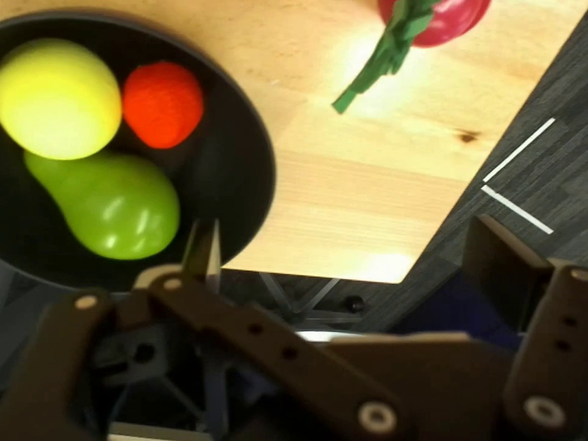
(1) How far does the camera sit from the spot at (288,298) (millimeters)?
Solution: Roughly 1632 mm.
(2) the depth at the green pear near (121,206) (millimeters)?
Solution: Roughly 241 mm.
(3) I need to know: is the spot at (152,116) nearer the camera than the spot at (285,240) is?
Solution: Yes.
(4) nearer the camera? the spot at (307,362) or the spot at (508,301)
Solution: The spot at (307,362).
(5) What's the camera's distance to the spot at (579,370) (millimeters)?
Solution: Roughly 78 mm.
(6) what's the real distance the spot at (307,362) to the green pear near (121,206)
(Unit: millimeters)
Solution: Roughly 191 mm.
